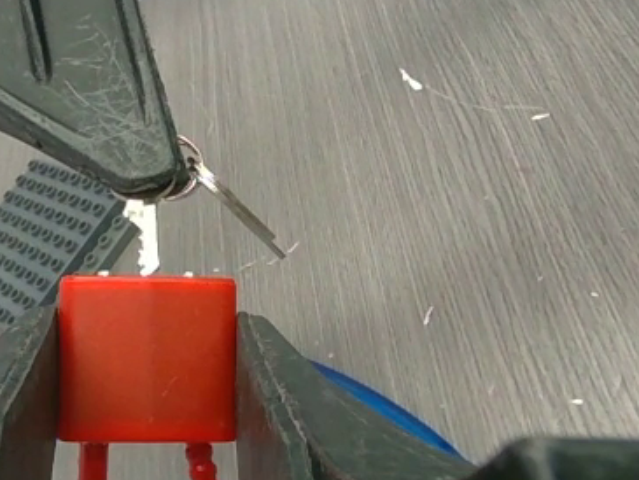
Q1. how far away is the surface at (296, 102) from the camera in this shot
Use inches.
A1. 20.3 in

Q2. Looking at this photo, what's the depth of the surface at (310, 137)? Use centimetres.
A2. 48.9 cm

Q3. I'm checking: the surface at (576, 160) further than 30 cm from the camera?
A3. Yes

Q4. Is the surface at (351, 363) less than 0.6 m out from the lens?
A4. Yes

